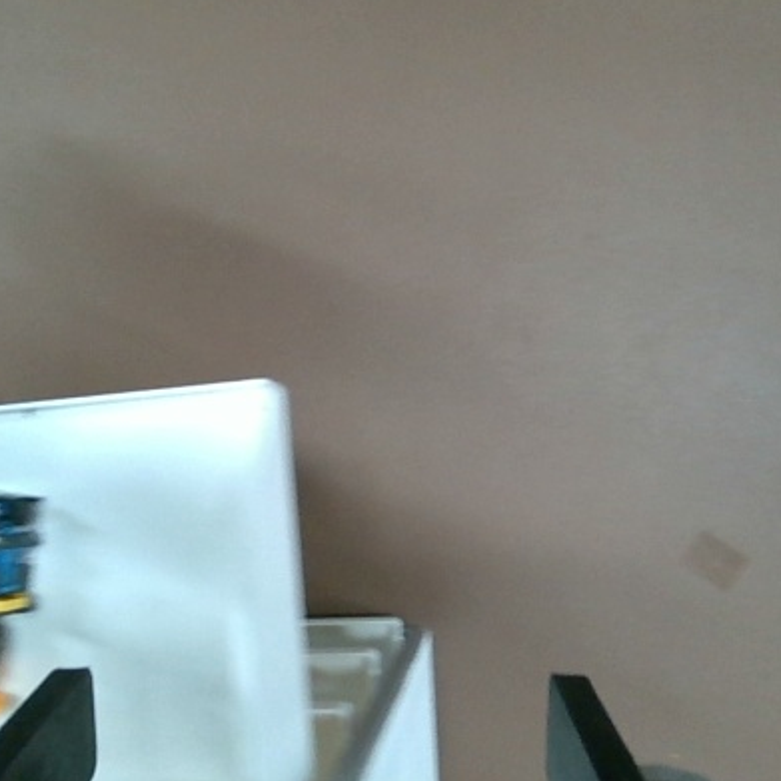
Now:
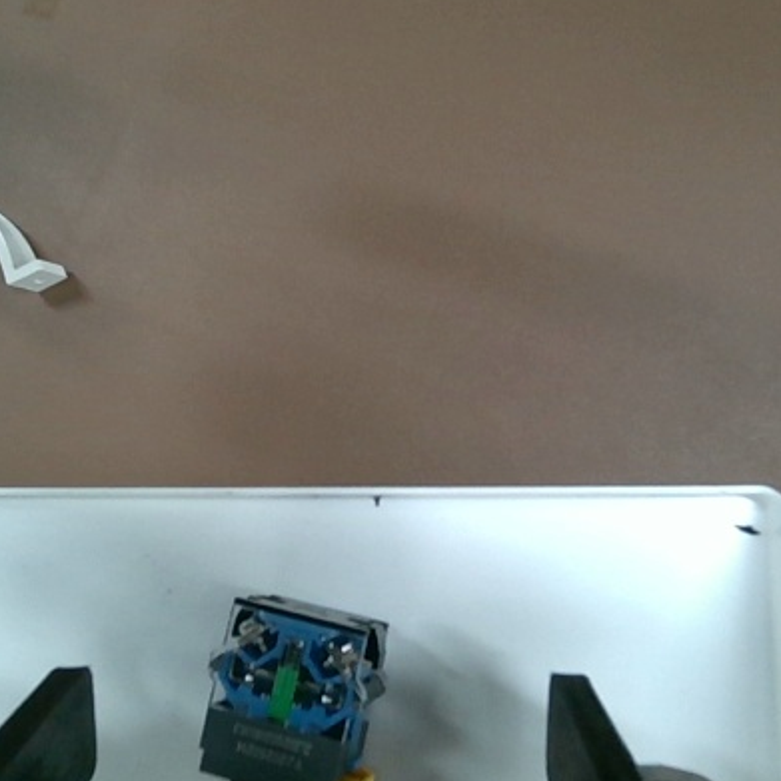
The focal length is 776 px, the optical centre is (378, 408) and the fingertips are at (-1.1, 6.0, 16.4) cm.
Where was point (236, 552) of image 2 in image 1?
out of view
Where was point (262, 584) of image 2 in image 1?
out of view
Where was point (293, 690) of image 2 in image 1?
out of view
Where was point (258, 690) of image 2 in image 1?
out of view
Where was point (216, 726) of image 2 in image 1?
out of view
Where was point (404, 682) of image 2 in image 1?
[62, 536]
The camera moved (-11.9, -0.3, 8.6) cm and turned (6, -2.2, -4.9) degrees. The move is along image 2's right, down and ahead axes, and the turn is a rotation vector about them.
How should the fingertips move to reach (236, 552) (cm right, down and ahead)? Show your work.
Same point in image 1: out of view, so can't triangulate
Depth by eye ≈ 21.1 cm
Right of the camera = (x - centre x) · depth / focal length = (236 - 378) · 21.1 / 776 = -3.9 cm
Down from the camera = (y - centre y) · depth / focal length = (552 - 408) · 21.1 / 776 = 3.9 cm
From the fingertips = (right, down, depth) - fingertips = (-3.9, 3.9, 21.1) - (-1.1, 6.0, 16.4) = (-2.8, -2.1, 4.7) cm
Would closing now pinch that exact spot? no
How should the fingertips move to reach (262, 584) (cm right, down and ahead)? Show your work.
Same point in image 1: out of view, so can't triangulate
Depth by eye ≈ 20.9 cm
Right of the camera = (x - centre x) · depth / focal length = (262 - 378) · 20.9 / 776 = -3.1 cm
Down from the camera = (y - centre y) · depth / focal length = (584 - 408) · 20.9 / 776 = 4.7 cm
From the fingertips = (right, down, depth) - fingertips = (-3.1, 4.7, 20.9) - (-1.1, 6.0, 16.4) = (-2.0, -1.3, 4.5) cm
Would closing now pinch that exact spot? no
